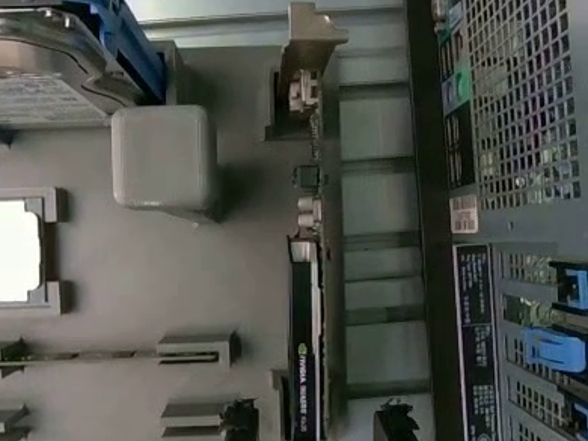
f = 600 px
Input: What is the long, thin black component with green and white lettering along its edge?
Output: An NVIDIA graphics card
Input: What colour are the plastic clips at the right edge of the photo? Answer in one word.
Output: Blue
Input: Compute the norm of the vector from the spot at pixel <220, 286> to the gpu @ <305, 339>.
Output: 8.6 centimeters
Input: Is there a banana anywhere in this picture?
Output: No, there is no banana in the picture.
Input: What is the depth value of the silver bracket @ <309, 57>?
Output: 21.5 centimeters
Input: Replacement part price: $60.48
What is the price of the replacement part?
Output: The replacement part costs $60.48.
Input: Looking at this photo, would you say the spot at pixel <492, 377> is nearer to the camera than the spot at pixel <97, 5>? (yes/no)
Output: no
